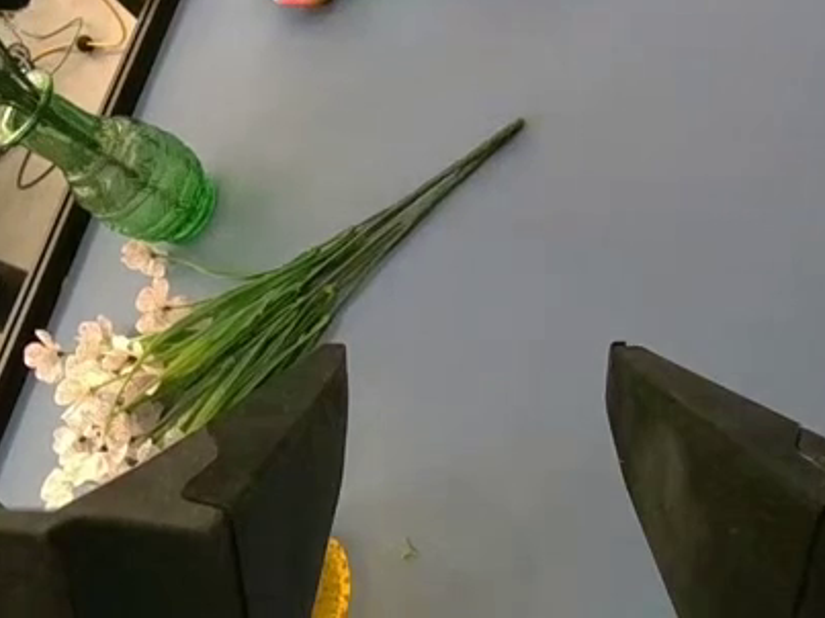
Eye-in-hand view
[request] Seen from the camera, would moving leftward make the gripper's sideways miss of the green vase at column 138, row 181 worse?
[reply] No.
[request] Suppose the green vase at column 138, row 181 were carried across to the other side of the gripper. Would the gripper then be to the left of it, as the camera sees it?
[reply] Yes.
